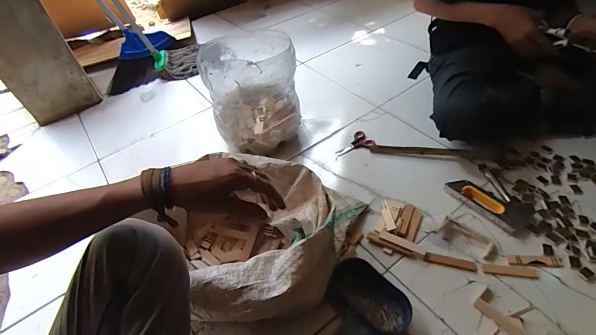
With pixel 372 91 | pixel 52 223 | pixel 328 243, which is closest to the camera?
pixel 52 223

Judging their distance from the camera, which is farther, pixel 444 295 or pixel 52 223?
pixel 444 295

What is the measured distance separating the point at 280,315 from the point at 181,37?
1.35 meters

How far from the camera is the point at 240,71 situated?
711mm

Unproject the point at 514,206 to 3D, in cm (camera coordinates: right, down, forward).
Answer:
(47.9, 8.6, 70.5)

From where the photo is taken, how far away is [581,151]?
2.638 ft

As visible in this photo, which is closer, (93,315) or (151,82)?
(93,315)

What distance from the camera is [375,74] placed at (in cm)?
115.7

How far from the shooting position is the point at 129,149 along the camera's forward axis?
103.5 centimetres

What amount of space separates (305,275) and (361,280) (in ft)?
0.50

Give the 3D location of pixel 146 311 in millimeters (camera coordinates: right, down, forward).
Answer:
(-189, 180, 399)

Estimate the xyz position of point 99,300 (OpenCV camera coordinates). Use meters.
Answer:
(-0.255, 0.171, 0.410)

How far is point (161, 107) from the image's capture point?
1159mm

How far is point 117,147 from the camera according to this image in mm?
1048

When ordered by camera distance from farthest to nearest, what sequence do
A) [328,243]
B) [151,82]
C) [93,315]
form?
[151,82] → [328,243] → [93,315]

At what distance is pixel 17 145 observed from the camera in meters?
1.05

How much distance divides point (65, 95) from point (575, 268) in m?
1.50

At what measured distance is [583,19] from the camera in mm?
747

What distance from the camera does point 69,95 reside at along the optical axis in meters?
1.12

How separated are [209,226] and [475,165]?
682mm

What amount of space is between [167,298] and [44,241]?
0.16 m

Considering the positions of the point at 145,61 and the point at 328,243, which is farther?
the point at 145,61

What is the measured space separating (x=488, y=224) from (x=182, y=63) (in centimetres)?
117.5
